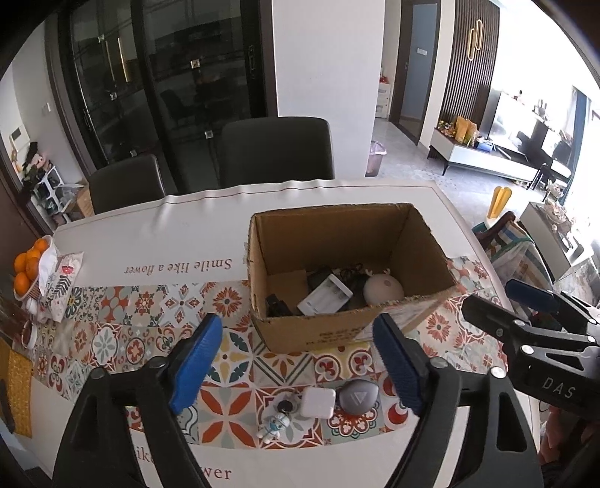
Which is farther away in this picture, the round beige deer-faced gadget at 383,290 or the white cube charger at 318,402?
round beige deer-faced gadget
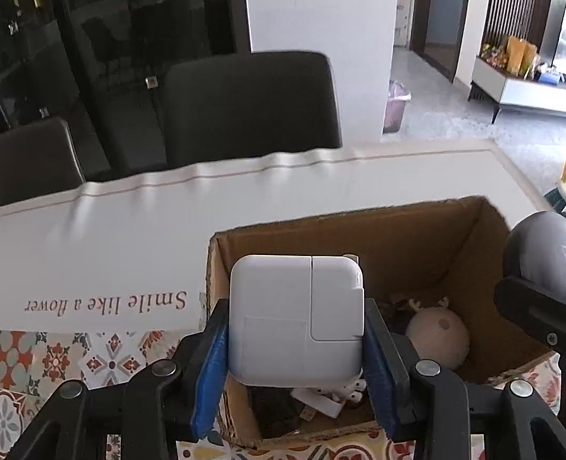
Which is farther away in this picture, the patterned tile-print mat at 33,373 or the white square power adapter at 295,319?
patterned tile-print mat
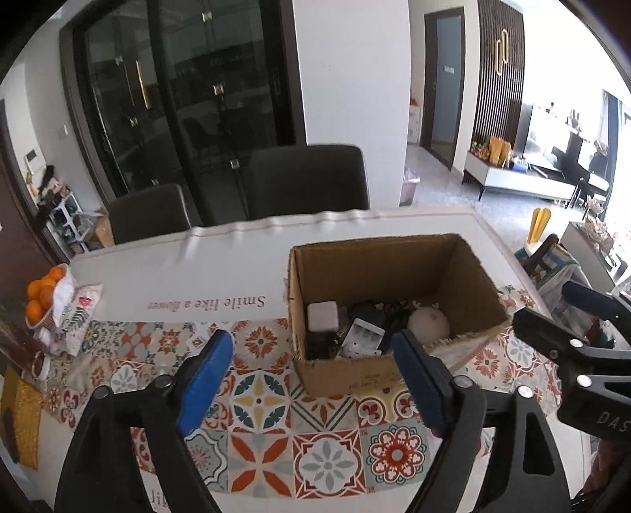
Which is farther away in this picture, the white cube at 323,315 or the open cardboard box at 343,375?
white cube
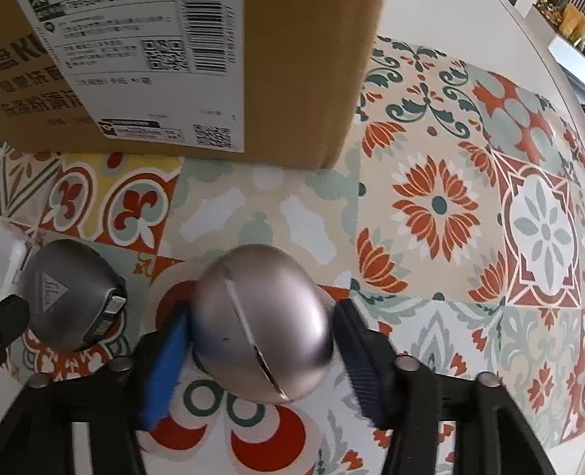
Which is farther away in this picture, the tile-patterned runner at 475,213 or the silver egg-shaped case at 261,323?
tile-patterned runner
